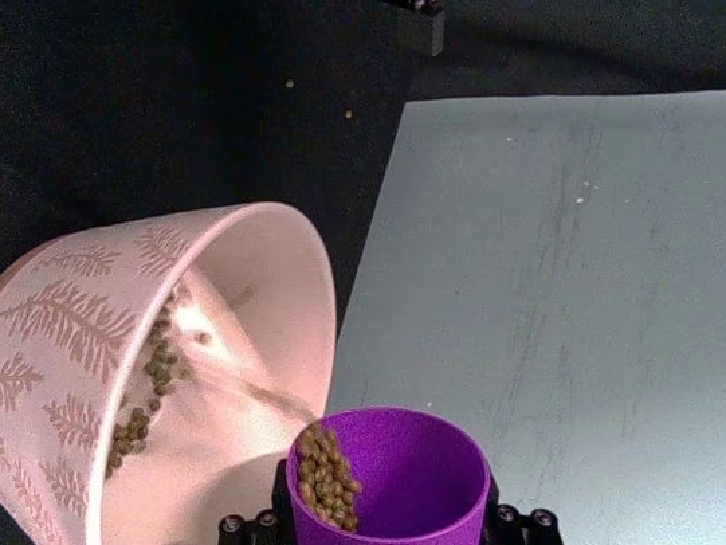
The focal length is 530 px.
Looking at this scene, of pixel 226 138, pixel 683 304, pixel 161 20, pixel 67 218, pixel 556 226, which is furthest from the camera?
pixel 556 226

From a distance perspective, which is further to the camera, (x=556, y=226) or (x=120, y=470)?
(x=556, y=226)

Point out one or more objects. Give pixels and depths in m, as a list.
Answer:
- cup (387, 498): 0.165 m

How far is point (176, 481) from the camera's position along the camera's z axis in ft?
0.68

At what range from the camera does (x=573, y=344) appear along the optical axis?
68.8 centimetres

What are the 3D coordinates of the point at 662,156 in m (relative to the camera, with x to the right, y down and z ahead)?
(0.413, -0.160, 0.742)

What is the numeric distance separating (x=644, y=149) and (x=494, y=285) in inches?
11.22

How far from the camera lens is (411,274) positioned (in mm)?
778

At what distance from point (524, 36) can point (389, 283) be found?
0.39 m

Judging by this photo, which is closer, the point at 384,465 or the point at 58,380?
the point at 58,380

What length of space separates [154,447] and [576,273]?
0.63m

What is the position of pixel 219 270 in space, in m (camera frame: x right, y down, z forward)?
(-0.057, -0.001, 0.210)

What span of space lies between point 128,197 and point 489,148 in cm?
68.4

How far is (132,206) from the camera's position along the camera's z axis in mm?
213

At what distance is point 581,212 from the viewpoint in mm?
743

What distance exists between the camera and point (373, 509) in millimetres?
165

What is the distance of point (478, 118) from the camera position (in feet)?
2.73

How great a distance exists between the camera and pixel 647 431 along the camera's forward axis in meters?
0.64
